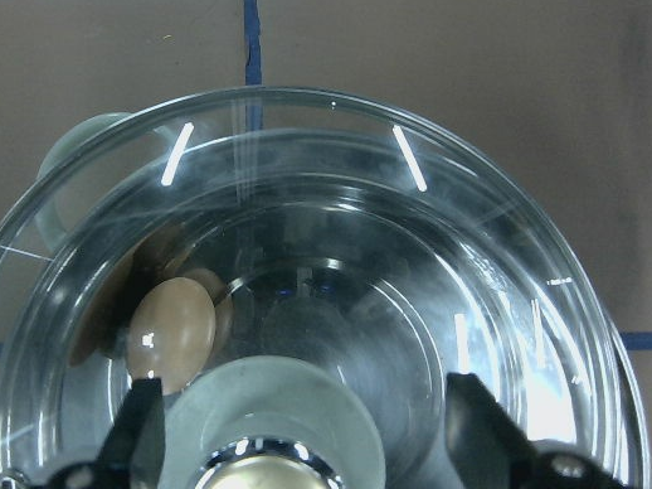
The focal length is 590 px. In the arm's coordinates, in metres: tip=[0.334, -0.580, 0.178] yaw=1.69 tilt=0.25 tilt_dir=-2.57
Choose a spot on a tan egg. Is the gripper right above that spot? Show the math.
Tan egg: at (173, 325)
Where the gripper would land: (308, 361)
Gap right in the picture ≈ -0.066 m
Gap up in the picture ≈ 0.006 m
Picture right, in the arm's axes = (cos(yaw), sin(yaw)) = (cos(1.69), sin(1.69)) = (-0.119, 0.993)
Picture up, in the arm's axes = (-sin(yaw), cos(yaw)) = (-0.993, -0.119)
Move = gap right × picture right + gap up × picture up = -0.066 × (-0.119, 0.993) + 0.006 × (-0.993, -0.119) = (0.002, -0.066) m
Goal = tip + move = (0.334, -0.580) + (0.002, -0.066) = (0.336, -0.646) m
Length of the move = √(0.002² + (-0.066)²) = 0.066 m
Lined up (within 0.02 m)? 0.066 ≥ 0.02, so no
